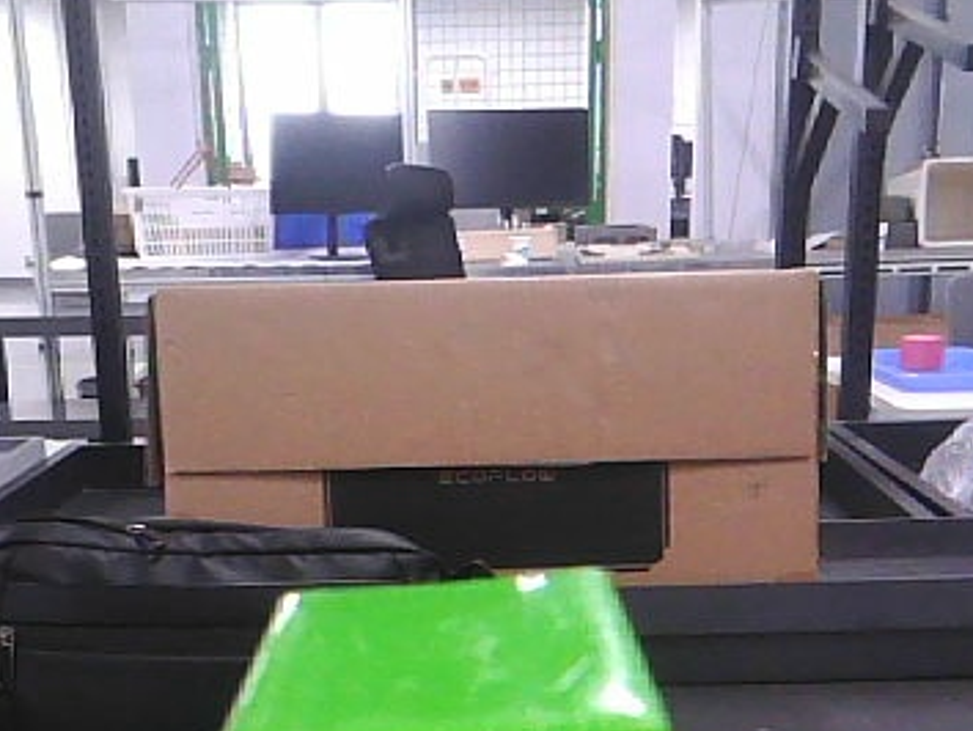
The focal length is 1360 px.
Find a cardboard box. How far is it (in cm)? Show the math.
Position in the image: (622, 424)
Edge pixels: (166, 441), (817, 425)
Size in pixels = sqrt((817 - 166)^2 + (441 - 425)^2) = 651 px
Physical size ≈ 44.9 cm
Distance = focal length * physical size / size in pixels = 1360 * 44.9 / 651 = 93.8 cm
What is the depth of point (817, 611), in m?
0.940
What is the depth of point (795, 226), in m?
1.879
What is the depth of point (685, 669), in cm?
95.2
